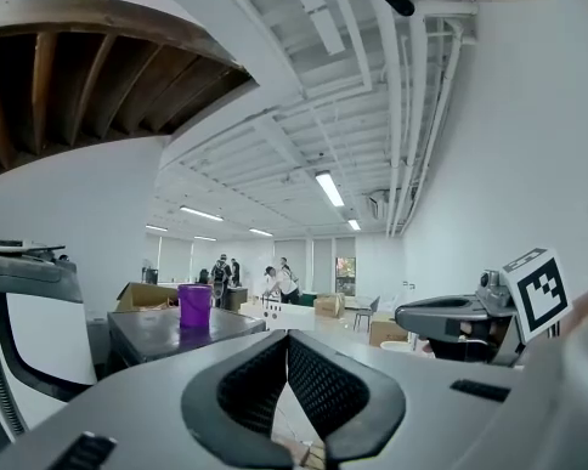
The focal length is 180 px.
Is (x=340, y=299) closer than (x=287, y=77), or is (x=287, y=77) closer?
(x=287, y=77)

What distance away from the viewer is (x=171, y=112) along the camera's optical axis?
4.107ft

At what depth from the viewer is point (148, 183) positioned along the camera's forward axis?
1562 millimetres

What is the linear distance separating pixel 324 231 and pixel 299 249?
1.009 m

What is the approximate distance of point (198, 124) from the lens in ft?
4.691

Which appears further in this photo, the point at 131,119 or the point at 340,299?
the point at 340,299

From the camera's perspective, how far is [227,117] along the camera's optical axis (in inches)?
54.86

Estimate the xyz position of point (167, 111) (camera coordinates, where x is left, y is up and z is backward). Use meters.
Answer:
(1.107, 1.108, -1.226)

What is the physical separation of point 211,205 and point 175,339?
429.3cm

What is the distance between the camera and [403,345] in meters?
2.006

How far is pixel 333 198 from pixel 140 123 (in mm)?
2749

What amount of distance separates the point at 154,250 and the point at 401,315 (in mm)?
6899

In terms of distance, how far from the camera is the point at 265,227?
18.556 feet

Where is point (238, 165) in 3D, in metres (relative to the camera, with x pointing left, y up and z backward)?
(0.848, 1.079, -2.658)

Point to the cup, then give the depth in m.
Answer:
(194, 305), 0.694 m

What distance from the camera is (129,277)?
4.474 ft

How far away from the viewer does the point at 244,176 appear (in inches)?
118.46

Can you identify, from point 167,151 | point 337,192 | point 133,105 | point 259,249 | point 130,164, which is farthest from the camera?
point 259,249
